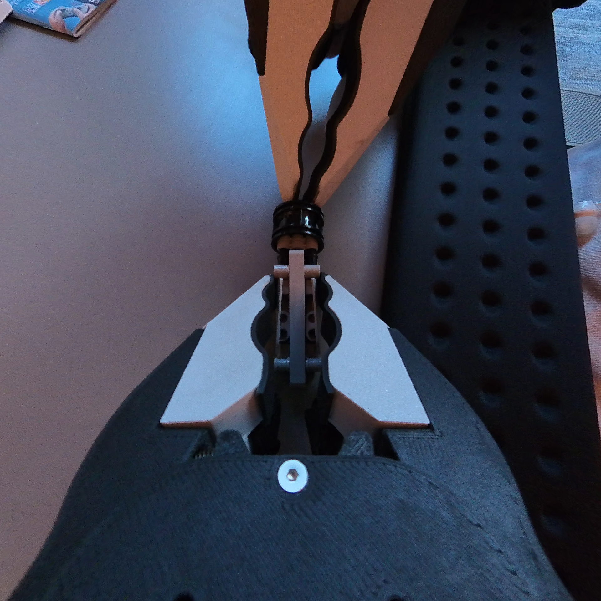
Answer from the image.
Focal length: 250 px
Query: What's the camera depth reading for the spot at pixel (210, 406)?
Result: 6.8 centimetres
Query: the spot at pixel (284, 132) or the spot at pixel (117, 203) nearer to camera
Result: the spot at pixel (284, 132)
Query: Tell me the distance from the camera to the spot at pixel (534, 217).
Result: 14.1 centimetres
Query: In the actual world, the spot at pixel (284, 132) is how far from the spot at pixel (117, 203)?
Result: 13.0 centimetres
